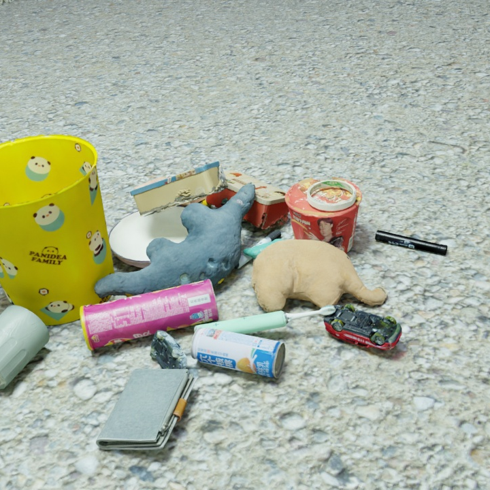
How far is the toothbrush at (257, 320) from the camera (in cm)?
97.2
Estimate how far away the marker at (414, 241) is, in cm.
114.6
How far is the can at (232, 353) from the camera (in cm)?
92.8
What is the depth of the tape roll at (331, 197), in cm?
109.6
